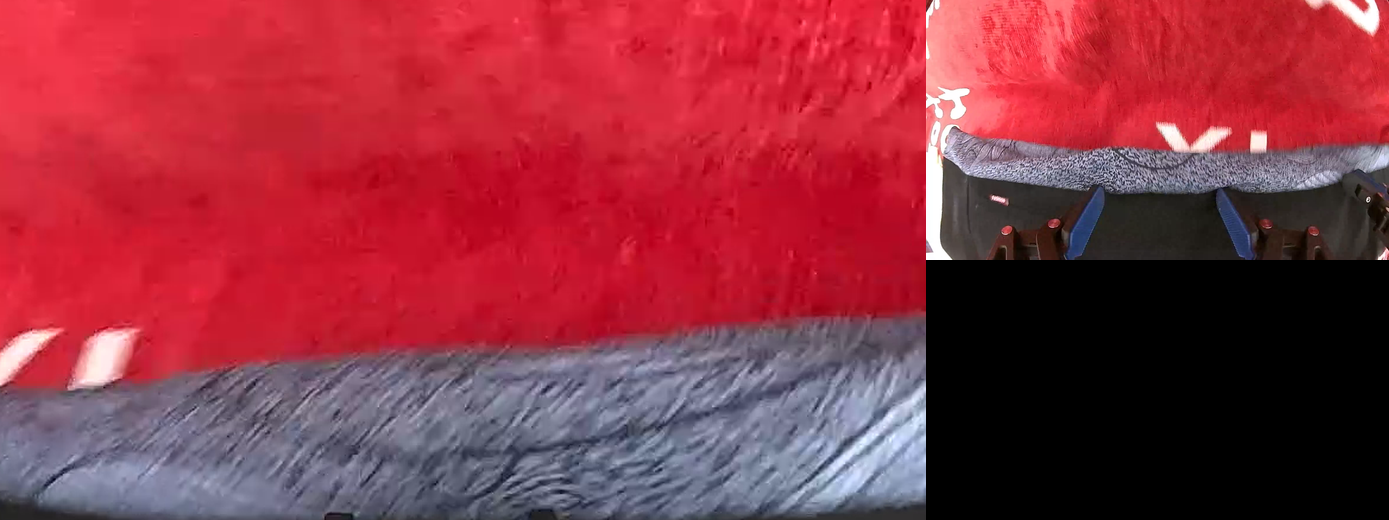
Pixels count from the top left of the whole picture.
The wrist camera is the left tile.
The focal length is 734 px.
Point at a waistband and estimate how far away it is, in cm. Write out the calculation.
Location: (576, 422)
Edges: (521, 351), (527, 510)
Apparent size = sqrt((527 - 521)^2 + (510 - 351)^2) = 159 px
Actual size ≈ 2.7 cm
Depth = focal length * actual size / apparent size = 734 * 2.7 / 159 = 12.5 cm
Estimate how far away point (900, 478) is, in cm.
11.0
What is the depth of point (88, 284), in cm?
18.2
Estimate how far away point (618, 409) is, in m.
0.120
